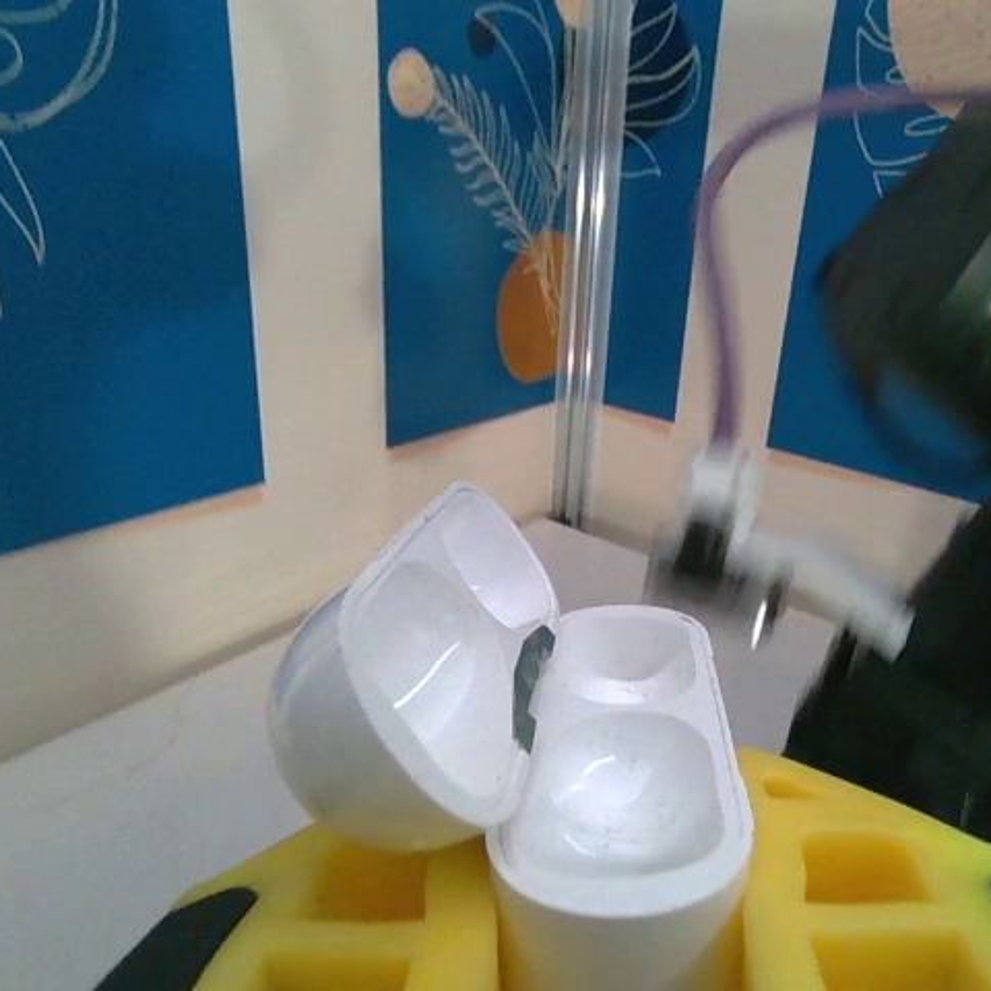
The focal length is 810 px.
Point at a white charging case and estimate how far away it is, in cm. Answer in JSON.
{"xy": [446, 711], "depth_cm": 6.2}
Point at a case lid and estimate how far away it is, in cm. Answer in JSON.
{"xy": [451, 618], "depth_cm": 7.3}
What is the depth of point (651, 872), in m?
0.057
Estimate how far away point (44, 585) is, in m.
0.530
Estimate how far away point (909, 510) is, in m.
0.776
